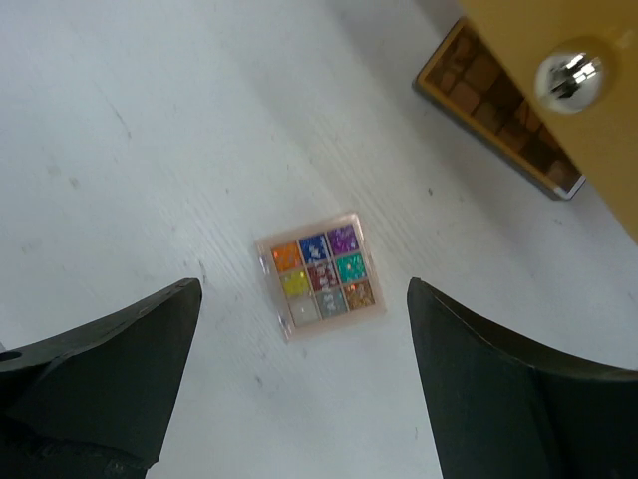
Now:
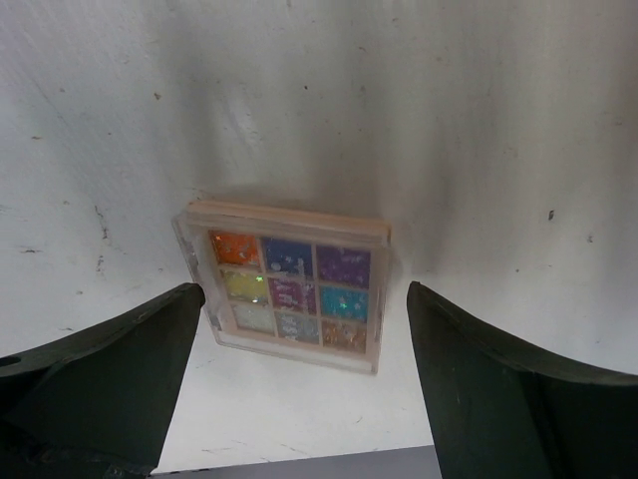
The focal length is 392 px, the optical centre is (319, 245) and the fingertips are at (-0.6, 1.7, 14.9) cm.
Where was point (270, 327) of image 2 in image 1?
[315, 315]
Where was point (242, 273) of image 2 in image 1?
[292, 274]
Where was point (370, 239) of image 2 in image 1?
[348, 216]
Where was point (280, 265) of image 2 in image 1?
[311, 256]
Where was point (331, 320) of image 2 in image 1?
[348, 286]
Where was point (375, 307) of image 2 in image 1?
[367, 260]
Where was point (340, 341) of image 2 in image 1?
[358, 303]
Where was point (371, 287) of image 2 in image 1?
[360, 247]
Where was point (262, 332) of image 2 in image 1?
[312, 322]
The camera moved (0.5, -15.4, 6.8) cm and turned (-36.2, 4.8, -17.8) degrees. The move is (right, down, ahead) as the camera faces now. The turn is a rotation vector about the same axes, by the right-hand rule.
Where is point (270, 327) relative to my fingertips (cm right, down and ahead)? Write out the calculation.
Match in image 1: (315, 315)
Lens distortion: small
Without the rotation = (315, 315) rotated by (36.2, -4.8, 17.8) degrees = (298, 46)
Disparity in y = 46 − 327 = -281 px
Pixels from centre = 46 − 245 = -199 px
Depth = (focal length × move down − pixels from centre × move ahead) / disparity = (392 × (-15.4) − (-199) × 6.8) / (-281) = (-6036.8 − (-1353.2)) / (-281) = -4683.6 / (-281) = 16.7 cm
Right of the camera = (x − centre x) × depth / focal length = (270 − 319) × 16.7 / 392 = -2.1 cm
Down from the camera = (y − centre y) × depth / focal length = (327 − 245) × 16.7 / 392 = 3.5 cm
From the fingertips = (right, down, depth) − fingertips = (-2.1, 3.5, 16.7) − (-0.6, 1.7, 14.9) = (-1.5, 1.8, 1.8) cm
Between the fingers? no
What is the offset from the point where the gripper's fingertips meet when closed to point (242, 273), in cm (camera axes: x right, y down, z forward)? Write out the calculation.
Match in image 1: (292, 274)
Lens distortion: small
Without the rotation = (292, 274) rotated by (36.2, -4.8, 17.8) degrees = (286, -15)
Disparity in y = -15 − 273 = -288 px
Pixels from centre = -15 − 245 = -260 px
Depth = (focal length × move down − pixels from centre × move ahead) / disparity = (392 × (-15.4) − (-260) × 6.8) / (-288) = (-6036.8 − (-1768)) / (-288) = -4268.8 / (-288) = 14.8 cm
Right of the camera = (x − centre x) × depth / focal length = (242 − 319) × 14.8 / 392 = -2.9 cm
Down from the camera = (y − centre y) × depth / focal length = (273 − 245) × 14.8 / 392 = 1.1 cm
From the fingertips = (right, down, depth) − fingertips = (-2.9, 1.1, 14.8) − (-0.6, 1.7, 14.9) = (-2.3, -0.6, -0.1) cm
Between the fingers? maybe
